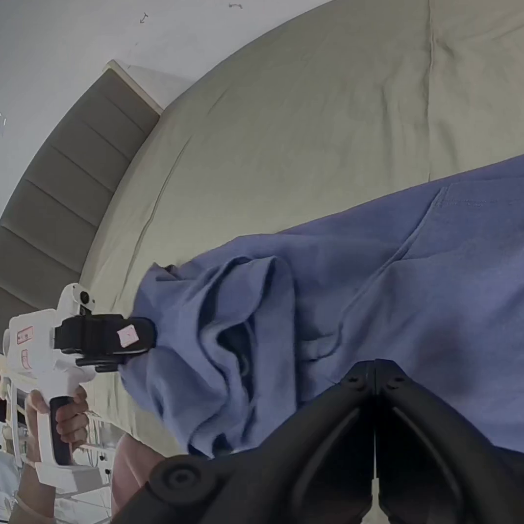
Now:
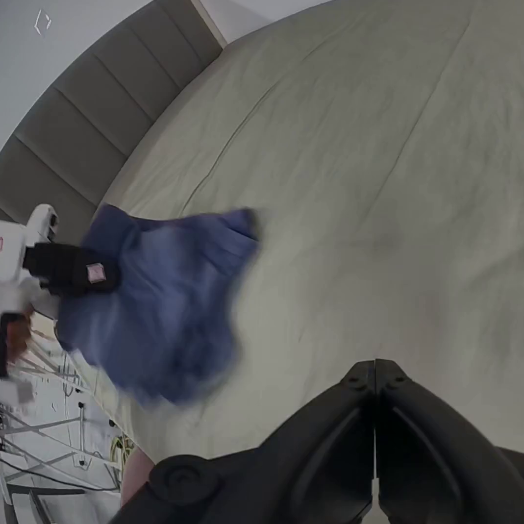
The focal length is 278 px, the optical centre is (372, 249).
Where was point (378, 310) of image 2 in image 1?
hidden
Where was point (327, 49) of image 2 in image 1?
[224, 98]
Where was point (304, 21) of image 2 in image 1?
[215, 75]
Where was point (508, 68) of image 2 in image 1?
[337, 66]
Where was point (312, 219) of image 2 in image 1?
[203, 223]
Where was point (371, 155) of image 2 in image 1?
[235, 169]
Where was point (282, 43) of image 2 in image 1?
[198, 100]
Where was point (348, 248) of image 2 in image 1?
[219, 233]
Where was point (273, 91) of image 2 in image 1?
[188, 144]
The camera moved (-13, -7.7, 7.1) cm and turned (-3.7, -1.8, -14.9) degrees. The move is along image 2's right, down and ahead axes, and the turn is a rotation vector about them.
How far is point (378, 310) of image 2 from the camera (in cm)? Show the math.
Same point in image 1: hidden, so can't triangulate
Depth by eye ≈ 18.1 cm
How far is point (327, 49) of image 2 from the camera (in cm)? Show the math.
Same point in image 1: (224, 98)
Lens distortion: too large to triangulate
Depth by eye ≈ 41.4 cm
